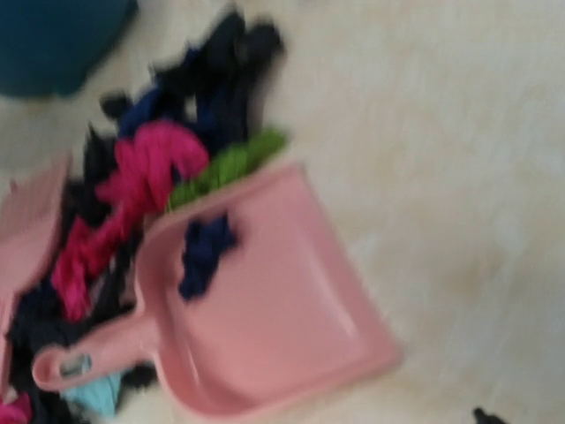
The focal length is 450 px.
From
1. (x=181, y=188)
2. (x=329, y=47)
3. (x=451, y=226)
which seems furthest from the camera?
(x=329, y=47)

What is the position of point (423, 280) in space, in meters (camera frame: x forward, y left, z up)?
(0.248, -0.083, -0.039)

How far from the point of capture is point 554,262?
0.23 m

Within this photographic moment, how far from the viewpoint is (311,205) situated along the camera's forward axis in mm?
290

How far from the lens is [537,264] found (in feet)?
0.76

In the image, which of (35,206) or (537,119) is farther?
(35,206)

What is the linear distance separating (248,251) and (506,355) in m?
0.17

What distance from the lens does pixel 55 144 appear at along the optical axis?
0.41m

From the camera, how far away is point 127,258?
268 mm

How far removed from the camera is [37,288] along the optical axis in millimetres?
307

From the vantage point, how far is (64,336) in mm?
246

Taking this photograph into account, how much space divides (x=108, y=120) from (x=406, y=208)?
281 millimetres

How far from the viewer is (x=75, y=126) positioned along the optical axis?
412 mm

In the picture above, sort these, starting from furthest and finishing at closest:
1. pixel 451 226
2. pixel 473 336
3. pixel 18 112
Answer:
pixel 18 112, pixel 451 226, pixel 473 336

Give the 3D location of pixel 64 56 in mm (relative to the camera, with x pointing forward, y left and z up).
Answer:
(394, 205, 149)

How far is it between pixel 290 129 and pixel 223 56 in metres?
0.09

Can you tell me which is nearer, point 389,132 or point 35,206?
point 389,132

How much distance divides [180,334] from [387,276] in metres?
0.13

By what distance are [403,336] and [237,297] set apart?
0.340ft

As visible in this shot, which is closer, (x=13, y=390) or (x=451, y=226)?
(x=451, y=226)

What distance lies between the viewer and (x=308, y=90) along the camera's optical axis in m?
0.34

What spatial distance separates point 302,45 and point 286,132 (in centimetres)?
8.8

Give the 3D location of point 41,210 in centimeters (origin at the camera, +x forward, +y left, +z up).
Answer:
(33.1, 18.7, 0.1)
